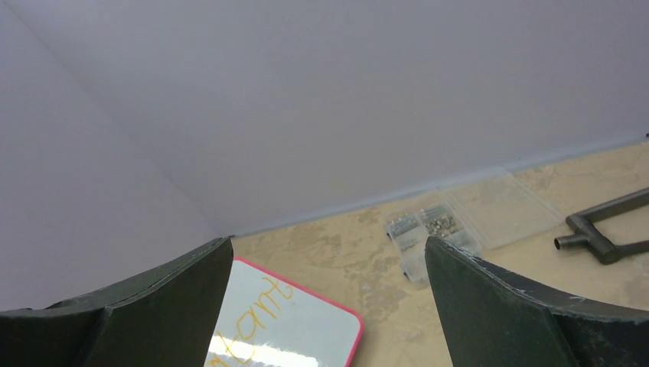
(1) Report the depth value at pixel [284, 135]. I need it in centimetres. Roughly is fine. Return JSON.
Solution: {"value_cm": 81}
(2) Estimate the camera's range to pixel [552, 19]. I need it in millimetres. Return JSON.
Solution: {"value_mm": 532}
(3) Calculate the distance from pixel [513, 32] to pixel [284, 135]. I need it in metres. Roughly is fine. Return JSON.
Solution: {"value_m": 0.51}
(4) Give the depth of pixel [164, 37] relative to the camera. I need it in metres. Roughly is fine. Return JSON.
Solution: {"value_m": 0.72}
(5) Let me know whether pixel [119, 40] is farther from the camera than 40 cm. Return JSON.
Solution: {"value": true}
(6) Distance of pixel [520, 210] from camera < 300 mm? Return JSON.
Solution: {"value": false}
